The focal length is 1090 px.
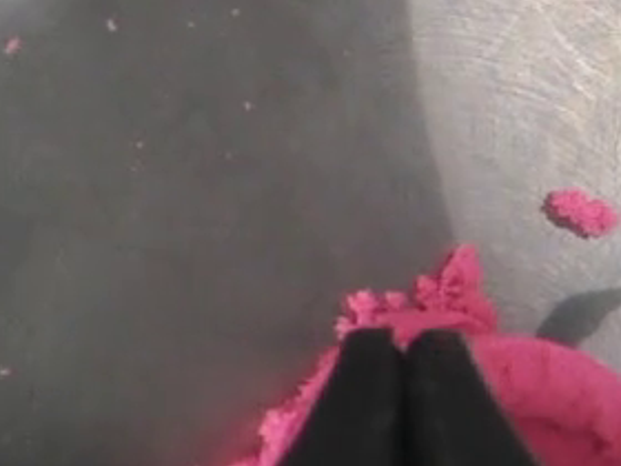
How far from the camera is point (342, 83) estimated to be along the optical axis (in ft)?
0.651

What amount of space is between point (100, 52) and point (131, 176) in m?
0.021

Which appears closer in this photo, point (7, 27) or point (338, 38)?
point (7, 27)

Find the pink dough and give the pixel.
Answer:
(606,456)

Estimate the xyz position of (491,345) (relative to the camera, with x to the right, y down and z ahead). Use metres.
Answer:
(0.027, 0.017, 0.164)

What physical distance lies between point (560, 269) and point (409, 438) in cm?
12.5

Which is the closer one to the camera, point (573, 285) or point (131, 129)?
point (131, 129)

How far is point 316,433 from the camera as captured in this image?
3.73 inches

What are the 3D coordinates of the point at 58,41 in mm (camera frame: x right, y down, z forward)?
(-39, -30, 173)

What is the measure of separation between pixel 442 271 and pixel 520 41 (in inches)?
2.21

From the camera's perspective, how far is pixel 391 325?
0.190 meters

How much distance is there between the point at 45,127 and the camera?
16.9 centimetres

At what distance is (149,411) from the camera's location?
168 mm

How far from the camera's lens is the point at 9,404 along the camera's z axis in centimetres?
15.9

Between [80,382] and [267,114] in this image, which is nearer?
[80,382]

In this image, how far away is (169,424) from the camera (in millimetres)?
169

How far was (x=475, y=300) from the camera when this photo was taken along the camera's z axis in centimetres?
20.0

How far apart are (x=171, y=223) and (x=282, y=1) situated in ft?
0.157
